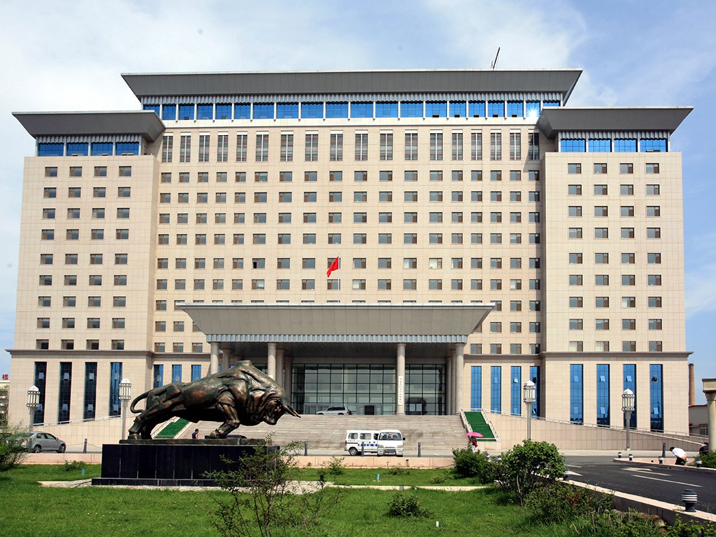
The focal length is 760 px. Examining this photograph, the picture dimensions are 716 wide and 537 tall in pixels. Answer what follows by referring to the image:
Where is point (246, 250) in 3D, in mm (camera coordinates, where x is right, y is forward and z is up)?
(-9987, 68285, 1656)

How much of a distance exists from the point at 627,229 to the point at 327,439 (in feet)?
110

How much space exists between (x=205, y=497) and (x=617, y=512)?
12.0 meters

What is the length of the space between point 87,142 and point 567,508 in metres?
63.0

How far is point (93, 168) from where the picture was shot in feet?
226

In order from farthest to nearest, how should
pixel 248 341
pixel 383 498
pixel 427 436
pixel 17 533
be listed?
pixel 248 341 → pixel 427 436 → pixel 383 498 → pixel 17 533

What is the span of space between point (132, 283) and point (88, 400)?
1081 centimetres

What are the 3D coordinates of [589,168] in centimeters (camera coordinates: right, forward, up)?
(2026, 6590, 872)

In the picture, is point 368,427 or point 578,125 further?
point 578,125

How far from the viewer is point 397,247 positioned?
67691mm

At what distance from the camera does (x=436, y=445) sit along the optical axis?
48.0 m

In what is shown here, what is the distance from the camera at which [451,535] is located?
53.1 feet

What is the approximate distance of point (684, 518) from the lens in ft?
45.0

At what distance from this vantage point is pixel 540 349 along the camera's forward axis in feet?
218

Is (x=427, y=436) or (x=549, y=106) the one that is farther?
(x=549, y=106)

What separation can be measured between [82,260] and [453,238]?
3312 centimetres

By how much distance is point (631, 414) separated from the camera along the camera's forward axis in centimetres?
6338

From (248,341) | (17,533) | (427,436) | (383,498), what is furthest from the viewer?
(248,341)

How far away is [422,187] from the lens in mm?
68268

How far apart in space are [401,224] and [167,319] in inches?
892

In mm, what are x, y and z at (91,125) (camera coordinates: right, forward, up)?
(-23840, 68386, 12844)

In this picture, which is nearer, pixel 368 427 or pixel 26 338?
pixel 368 427

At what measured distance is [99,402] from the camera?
65853 millimetres
